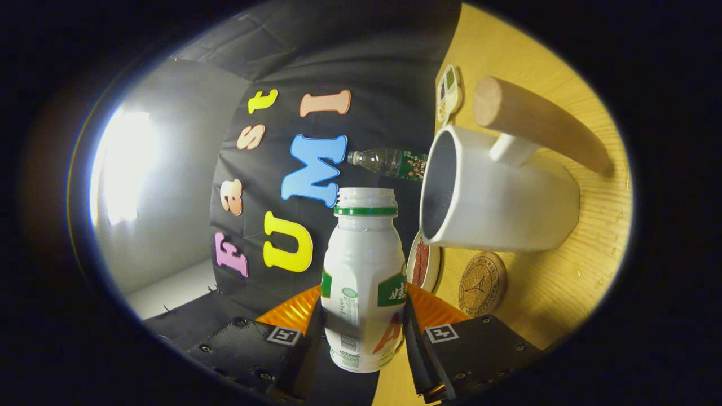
Does the round cork coaster at (481, 283) lie beyond 7 cm of the camera? Answer yes or no.
yes
Depth of pixel (350, 181) from the viewer? (Unit: cm)
roughly 79.2 cm
Looking at this photo, what's the depth of pixel (259, 268)? (Unit: cm)
roughly 88.5 cm
which one closer to camera, pixel (310, 146) or pixel (328, 280)?
pixel (328, 280)
Pixel (258, 177) is how far from the camera? (Unit: cm)
roughly 87.5 cm
From where this photo was taken, how far away is pixel (223, 137)? (Unit: cm)
roughly 91.7 cm
What is the distance between the camera and pixel (288, 81)? (Unit: cm)
roughly 77.5 cm
